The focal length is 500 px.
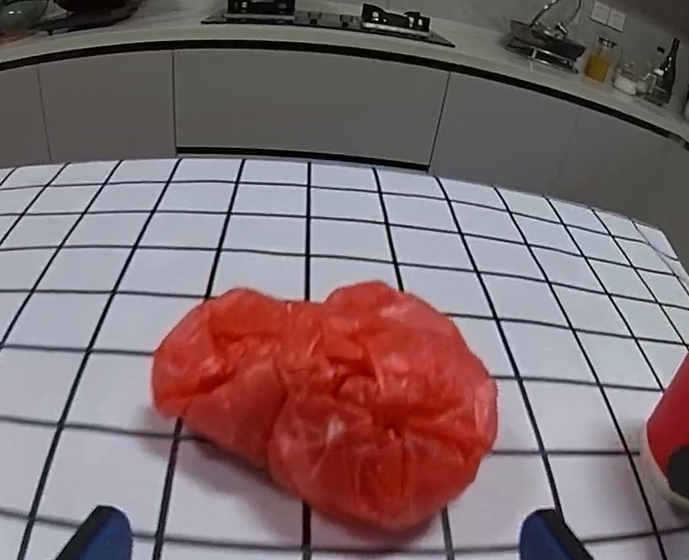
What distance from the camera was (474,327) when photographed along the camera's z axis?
228mm

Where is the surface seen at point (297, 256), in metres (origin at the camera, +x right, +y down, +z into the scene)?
(-0.024, -0.012, 0.255)

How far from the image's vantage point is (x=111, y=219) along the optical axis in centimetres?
26.8

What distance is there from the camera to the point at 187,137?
138.7cm

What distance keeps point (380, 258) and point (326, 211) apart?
5.3cm

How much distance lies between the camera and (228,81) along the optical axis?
4.248 feet

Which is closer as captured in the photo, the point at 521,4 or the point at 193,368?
the point at 193,368

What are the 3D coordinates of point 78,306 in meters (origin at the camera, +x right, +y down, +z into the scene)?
(-0.122, 0.008, 0.206)

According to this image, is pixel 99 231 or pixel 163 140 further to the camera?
pixel 163 140

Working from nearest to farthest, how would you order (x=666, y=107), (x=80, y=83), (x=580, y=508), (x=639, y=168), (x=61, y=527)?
1. (x=61, y=527)
2. (x=580, y=508)
3. (x=80, y=83)
4. (x=639, y=168)
5. (x=666, y=107)

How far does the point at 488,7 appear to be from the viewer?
1669 mm

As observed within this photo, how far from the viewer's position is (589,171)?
4.924 ft

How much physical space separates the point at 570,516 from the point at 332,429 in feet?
0.329

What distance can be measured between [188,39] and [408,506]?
1396 millimetres

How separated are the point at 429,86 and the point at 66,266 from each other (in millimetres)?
1297

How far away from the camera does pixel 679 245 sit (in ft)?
4.595

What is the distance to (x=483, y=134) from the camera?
4.702 ft

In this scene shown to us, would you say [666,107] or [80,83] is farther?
[666,107]

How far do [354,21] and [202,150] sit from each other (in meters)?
0.621

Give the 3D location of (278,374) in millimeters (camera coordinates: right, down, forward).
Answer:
(-18, 26, 135)

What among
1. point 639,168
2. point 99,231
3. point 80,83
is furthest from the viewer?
point 639,168

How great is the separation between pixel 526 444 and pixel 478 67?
1.364 meters

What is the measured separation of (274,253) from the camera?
254mm
